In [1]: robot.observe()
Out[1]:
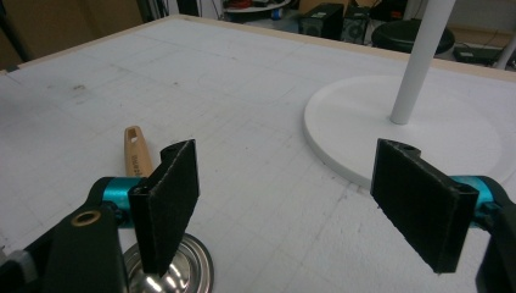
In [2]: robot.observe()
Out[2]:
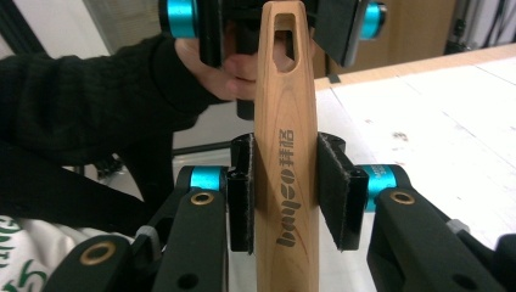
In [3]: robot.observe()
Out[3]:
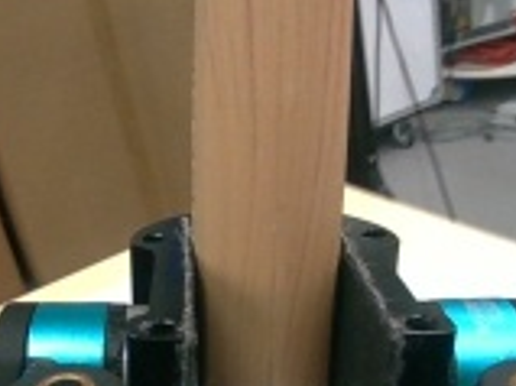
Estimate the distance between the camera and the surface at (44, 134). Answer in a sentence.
In camera coordinates, the surface at (44, 134) has a depth of 1.908 m.

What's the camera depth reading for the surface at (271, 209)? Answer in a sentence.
The camera is separated from the surface at (271, 209) by 0.082 m.

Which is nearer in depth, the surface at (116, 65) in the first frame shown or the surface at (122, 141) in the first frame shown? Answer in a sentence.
Of the surface at (116, 65) in the first frame shown and the surface at (122, 141) in the first frame shown, the lower depth value goes to the surface at (122, 141) in the first frame shown.

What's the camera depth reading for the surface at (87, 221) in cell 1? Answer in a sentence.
The surface at (87, 221) in cell 1 lies at roughly 0.063 m from the camera.

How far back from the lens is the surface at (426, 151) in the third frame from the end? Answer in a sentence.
The distance from the camera to the surface at (426, 151) in the third frame from the end is 0.249 m.

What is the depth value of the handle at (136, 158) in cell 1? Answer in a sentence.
The photo places the handle at (136, 158) in cell 1 at a depth of 0.244 m.

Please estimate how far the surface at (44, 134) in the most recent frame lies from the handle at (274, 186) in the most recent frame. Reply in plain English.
Straight-line distance, the surface at (44, 134) in the most recent frame to the handle at (274, 186) in the most recent frame: 1.927 m.

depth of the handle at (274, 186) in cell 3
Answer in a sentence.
Looking through the camera, the handle at (274, 186) in cell 3 is about 0.081 m away.

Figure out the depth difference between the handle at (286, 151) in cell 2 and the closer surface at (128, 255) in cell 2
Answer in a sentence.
The extra depth of the handle at (286, 151) in cell 2 over the surface at (128, 255) in cell 2 is 0.034 m.

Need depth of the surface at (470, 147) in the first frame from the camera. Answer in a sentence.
The distance between the lens and the surface at (470, 147) in the first frame is 0.252 m.

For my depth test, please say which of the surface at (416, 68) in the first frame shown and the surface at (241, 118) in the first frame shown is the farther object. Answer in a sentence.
Of the surface at (416, 68) in the first frame shown and the surface at (241, 118) in the first frame shown, the camera is farther from the surface at (241, 118) in the first frame shown.

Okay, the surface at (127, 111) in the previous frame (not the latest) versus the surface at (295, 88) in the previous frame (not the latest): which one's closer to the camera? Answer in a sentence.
Looking at the surface at (127, 111) in the previous frame (not the latest) and the surface at (295, 88) in the previous frame (not the latest), the camera sits closer to the surface at (295, 88) in the previous frame (not the latest).

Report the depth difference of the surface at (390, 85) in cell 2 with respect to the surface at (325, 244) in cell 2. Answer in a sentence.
The camera's distance to the surface at (390, 85) in cell 2 is greater than its distance to the surface at (325, 244) in cell 2 by 0.221 m.

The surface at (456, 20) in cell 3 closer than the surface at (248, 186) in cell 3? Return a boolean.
False

